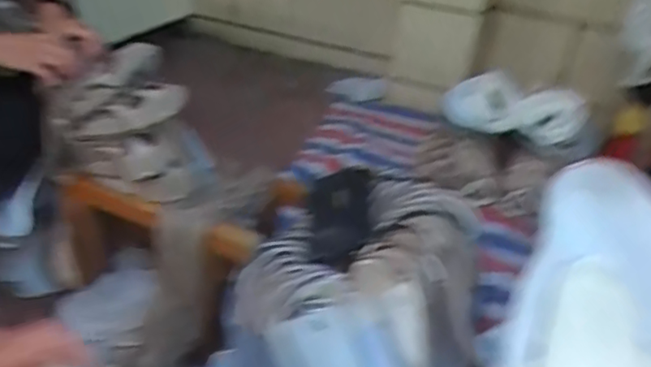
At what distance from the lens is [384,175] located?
1017 mm

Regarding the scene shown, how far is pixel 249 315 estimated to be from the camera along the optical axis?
0.854m

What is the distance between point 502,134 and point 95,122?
3.486 feet

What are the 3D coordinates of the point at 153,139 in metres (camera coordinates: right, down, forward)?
(-0.285, -0.073, 0.937)

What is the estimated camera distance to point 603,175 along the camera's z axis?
43.1 centimetres

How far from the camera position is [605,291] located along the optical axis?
443mm

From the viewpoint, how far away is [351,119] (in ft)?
6.111

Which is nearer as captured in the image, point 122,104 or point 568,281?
point 568,281

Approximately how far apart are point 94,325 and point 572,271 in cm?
80.5

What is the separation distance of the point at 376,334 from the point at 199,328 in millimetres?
311

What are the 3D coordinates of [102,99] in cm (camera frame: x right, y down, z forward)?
(-34.3, -12.9, 87.4)

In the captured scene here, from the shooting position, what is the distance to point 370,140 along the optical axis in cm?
175.2

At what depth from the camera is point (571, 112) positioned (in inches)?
57.70

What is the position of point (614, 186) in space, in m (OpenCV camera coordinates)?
(0.221, 0.002, 0.434)

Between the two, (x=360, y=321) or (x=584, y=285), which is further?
(x=360, y=321)

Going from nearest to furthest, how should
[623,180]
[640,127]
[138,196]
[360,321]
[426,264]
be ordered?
[623,180]
[426,264]
[360,321]
[138,196]
[640,127]

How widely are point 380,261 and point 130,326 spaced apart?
0.442m

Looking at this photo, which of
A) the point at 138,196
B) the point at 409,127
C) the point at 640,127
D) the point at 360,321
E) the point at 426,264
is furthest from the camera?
the point at 409,127

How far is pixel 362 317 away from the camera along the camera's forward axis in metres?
0.871

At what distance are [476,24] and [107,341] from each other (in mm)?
1495

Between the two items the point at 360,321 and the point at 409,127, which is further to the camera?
the point at 409,127

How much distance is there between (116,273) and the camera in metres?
1.042

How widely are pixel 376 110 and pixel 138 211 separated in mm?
1103
